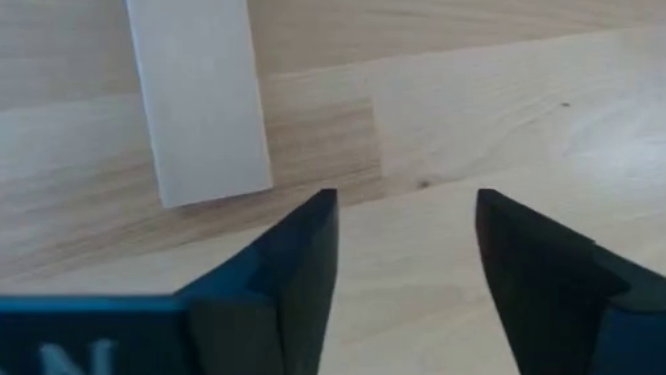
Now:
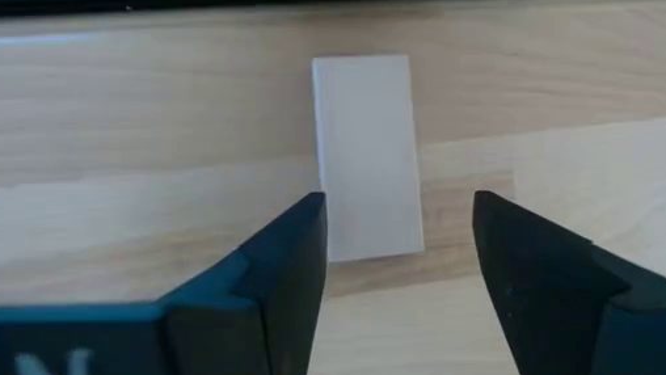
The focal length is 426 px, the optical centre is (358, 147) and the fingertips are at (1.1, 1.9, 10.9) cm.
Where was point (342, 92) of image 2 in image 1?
[165, 16]
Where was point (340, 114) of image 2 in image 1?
[162, 42]
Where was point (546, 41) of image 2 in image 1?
out of view
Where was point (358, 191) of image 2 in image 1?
[190, 131]
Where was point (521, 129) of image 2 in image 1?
[377, 55]
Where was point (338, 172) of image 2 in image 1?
[165, 111]
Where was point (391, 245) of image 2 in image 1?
[234, 187]
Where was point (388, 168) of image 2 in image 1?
[225, 103]
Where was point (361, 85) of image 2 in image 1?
[185, 7]
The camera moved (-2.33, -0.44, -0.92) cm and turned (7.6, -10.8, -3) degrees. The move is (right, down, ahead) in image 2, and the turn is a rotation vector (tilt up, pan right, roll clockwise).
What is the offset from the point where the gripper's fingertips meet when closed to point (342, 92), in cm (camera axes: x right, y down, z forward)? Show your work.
In image 1: (165, 16)
Lens distortion: small
Corrected for the turn = (165, 16) rotated by (-7.6, 10.8, 3) degrees = (264, 75)
Parallax in x = 264 − 342 = -78 px
Pixels from centre = 264 − 358 = -94 px
Depth = (focal length × move right − pixels from centre × move ahead) / parallax = (426 × (-2.33) − (-94) × (-0.92)) / (-78) = (-992.58 − 86.48) / (-78) = -1079.06 / (-78) = 13.8 cm
Right of the camera = (x − centre x) × depth / focal length = (342 − 358) × 13.8 / 426 = -0.5 cm
Down from the camera = (y − centre y) × depth / focal length = (92 − 147) × 13.8 / 426 = -1.8 cm
From the fingertips = (right, down, depth) − fingertips = (-0.5, -1.8, 13.8) − (1.1, 1.9, 10.9) = (-1.6, -3.7, 2.9) cm
Between the fingers? no
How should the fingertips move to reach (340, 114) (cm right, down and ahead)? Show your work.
In image 1: (162, 42)
Lens distortion: small
Corrected for the turn = (162, 42) rotated by (-7.6, 10.8, 3) degrees = (260, 98)
Parallax in x = 260 − 340 = -80 px
Pixels from centre = 260 − 358 = -98 px
Depth = (focal length × move right − pixels from centre × move ahead) / parallax = (426 × (-2.33) − (-98) × (-0.92)) / (-80) = (-992.58 − 90.16) / (-80) = -1082.74 / (-80) = 13.5 cm
Right of the camera = (x − centre x) × depth / focal length = (340 − 358) × 13.5 / 426 = -0.6 cm
Down from the camera = (y − centre y) × depth / focal length = (114 − 147) × 13.5 / 426 = -1.0 cm
From the fingertips = (right, down, depth) − fingertips = (-0.6, -1.0, 13.5) − (1.1, 1.9, 10.9) = (-1.7, -2.9, 2.6) cm
Between the fingers? no
